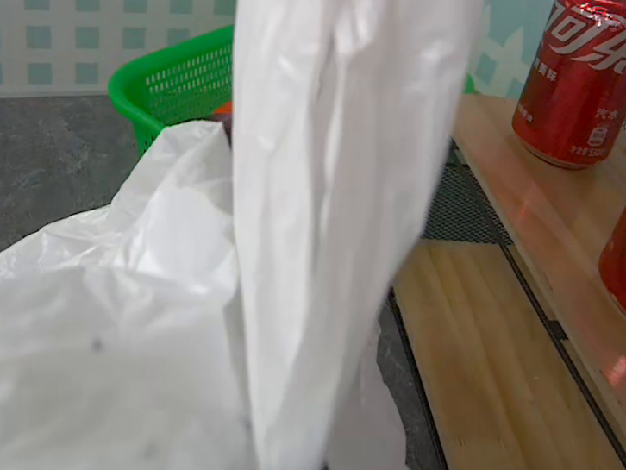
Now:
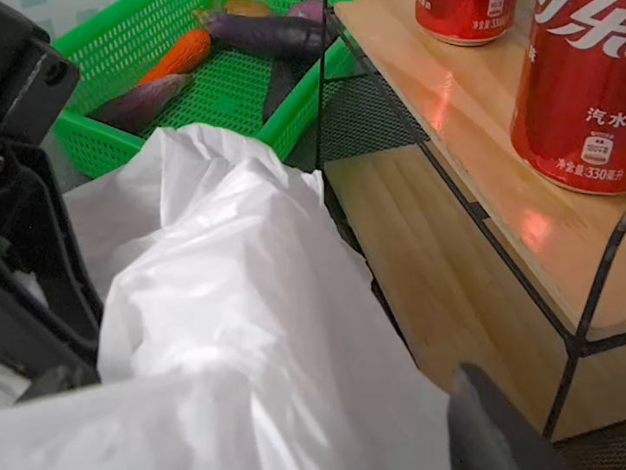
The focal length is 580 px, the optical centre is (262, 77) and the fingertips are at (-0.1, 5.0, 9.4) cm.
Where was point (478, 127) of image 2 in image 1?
[563, 248]
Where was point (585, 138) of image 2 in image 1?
out of view
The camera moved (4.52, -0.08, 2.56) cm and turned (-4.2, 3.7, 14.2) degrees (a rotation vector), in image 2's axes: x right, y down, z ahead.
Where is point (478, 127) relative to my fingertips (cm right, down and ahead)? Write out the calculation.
In image 1: (563, 248)
Lens distortion: small
Corrected for the turn = (563, 248) rotated by (4.2, -3.7, -14.2) degrees = (539, 128)
Parallax in x = 539 − 478 = 61 px
Pixels from centre = 539 − 262 = 277 px
Depth = (focal length × move right − pixels from centre × move ahead) ÷ parallax = (580 × 4.52 − 277 × 2.56) ÷ 61 = (2621.6 − 709.12) ÷ 61 = 1912.48 ÷ 61 = 31.4 cm
Right of the camera ≈ 11.7 cm
Down from the camera ≈ 2.5 cm
Offset = (right, down, depth) − fingertips = (11.7, 2.5, 31.4) − (-0.1, 5.0, 9.4) = (11.8, -2.5, 22.0) cm
Would the fingertips close on that exact spot? no
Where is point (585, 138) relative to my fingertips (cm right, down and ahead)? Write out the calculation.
In image 1: out of view, so can't triangulate
Estimated depth ≈ 25.1 cm
Right of the camera = (x − centre x) × depth ÷ focal length = (585 − 262) × 25.1 ÷ 580 = 14.0 cm
Down from the camera = (y − centre y) × depth ÷ focal length = (138 − 77) × 25.1 ÷ 580 = 2.6 cm
Offset = (right, down, depth) − fingertips = (14.0, 2.6, 25.1) − (-0.1, 5.0, 9.4) = (14.1, -2.4, 15.7) cm
Would the fingertips close on that exact spot? no
